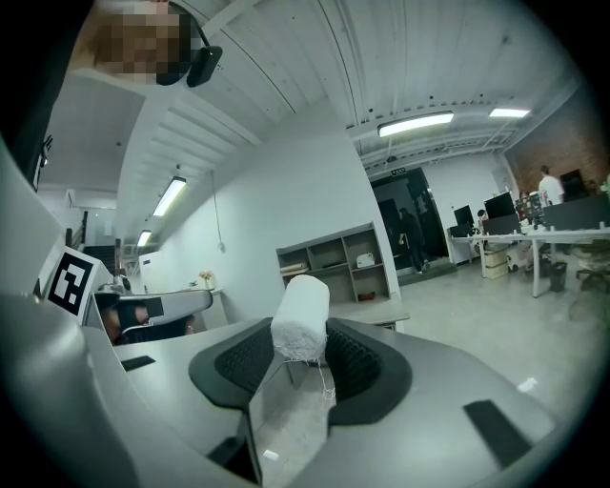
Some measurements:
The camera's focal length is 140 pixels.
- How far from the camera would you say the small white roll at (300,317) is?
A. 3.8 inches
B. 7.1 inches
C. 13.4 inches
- A. 3.8 inches
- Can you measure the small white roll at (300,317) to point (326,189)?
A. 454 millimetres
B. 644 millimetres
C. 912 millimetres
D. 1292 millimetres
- D. 1292 millimetres
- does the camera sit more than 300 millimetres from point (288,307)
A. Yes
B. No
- B. No
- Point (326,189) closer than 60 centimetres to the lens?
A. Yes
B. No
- B. No
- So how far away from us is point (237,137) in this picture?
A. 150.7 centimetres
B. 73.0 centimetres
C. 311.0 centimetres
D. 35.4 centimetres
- A. 150.7 centimetres
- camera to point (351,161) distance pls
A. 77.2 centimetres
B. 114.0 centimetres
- B. 114.0 centimetres
